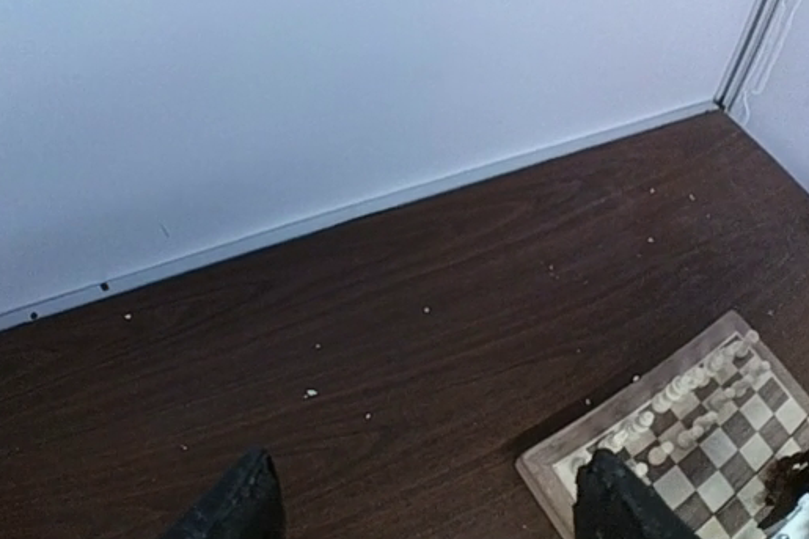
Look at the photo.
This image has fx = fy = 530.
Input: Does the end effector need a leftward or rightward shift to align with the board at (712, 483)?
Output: right
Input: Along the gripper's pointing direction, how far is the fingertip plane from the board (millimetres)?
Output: roughly 177 millimetres
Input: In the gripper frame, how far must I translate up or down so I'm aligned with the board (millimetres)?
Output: 284 millimetres down
